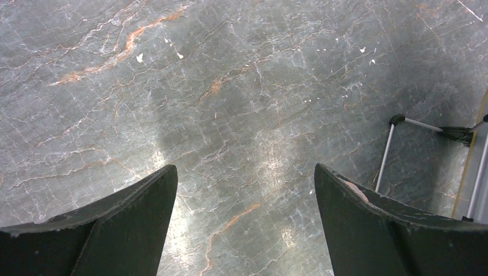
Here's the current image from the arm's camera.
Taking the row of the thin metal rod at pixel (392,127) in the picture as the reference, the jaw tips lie below it.
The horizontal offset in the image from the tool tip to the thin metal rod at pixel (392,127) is 23.1 cm to the right.
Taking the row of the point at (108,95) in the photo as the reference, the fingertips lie below it.
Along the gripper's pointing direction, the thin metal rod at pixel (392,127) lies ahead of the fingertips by 17.9 cm.
